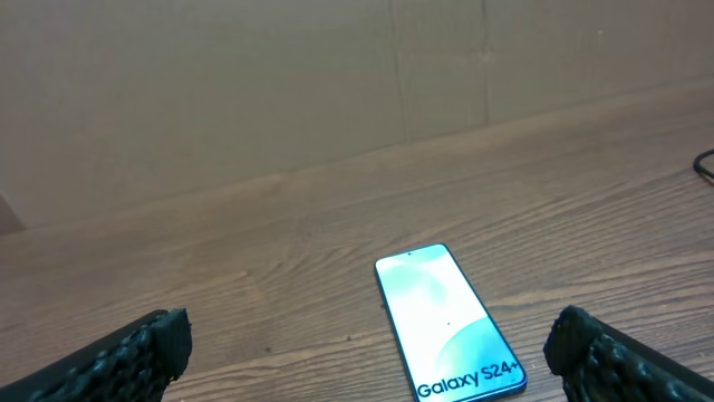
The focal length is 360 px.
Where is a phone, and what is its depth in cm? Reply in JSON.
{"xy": [464, 367], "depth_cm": 24.8}
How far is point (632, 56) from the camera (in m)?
0.619
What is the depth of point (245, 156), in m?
0.608
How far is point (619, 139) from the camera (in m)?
0.504
